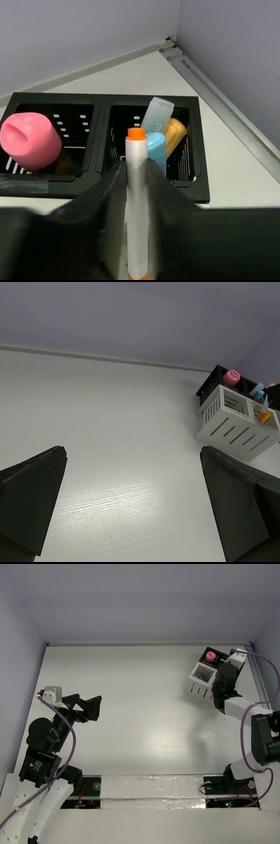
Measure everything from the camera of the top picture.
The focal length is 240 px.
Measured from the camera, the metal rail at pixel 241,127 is 394 millimetres away.
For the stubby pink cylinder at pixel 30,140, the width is 50 millimetres.
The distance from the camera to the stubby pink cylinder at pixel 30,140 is 184 millimetres.
